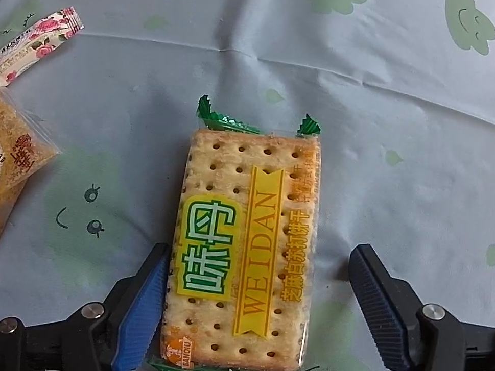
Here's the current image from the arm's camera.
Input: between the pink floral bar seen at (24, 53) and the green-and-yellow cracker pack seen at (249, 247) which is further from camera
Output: It would be the pink floral bar.
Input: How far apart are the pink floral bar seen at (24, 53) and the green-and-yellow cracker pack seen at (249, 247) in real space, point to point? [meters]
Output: Straight line: 0.159 meters.
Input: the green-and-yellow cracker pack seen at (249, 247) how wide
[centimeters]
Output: My estimate is 4.6 centimeters.
